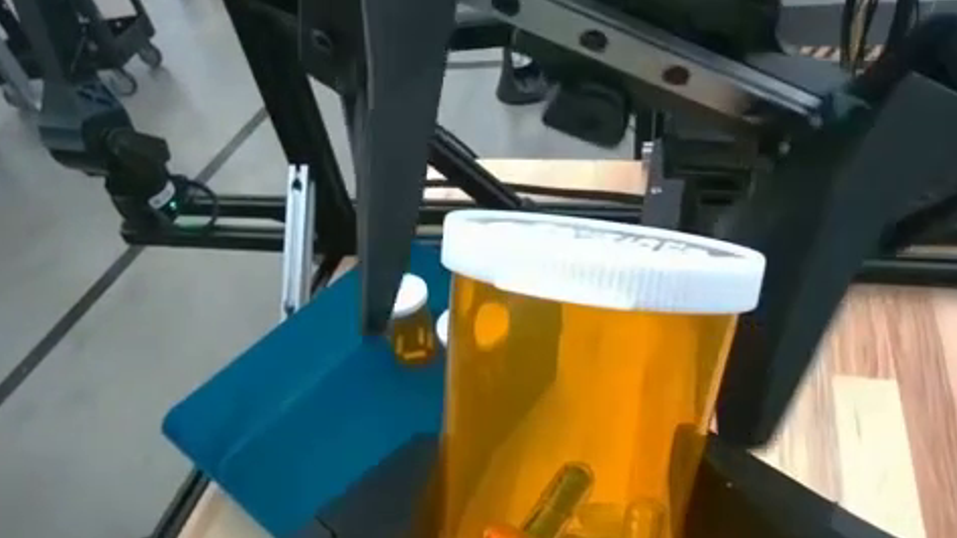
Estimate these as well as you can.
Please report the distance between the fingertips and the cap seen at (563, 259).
41mm
